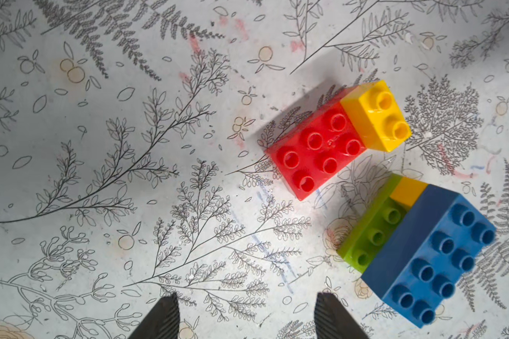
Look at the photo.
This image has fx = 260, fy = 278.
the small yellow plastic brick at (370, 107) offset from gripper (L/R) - right: 2.5 inches
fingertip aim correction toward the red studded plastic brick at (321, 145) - right: 1.7 inches, up: 1.2 inches
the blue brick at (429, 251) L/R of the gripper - right
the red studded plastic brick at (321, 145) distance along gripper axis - 2.6 inches
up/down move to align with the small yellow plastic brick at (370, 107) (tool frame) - up: 2.0 inches
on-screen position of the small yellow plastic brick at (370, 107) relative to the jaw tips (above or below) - above
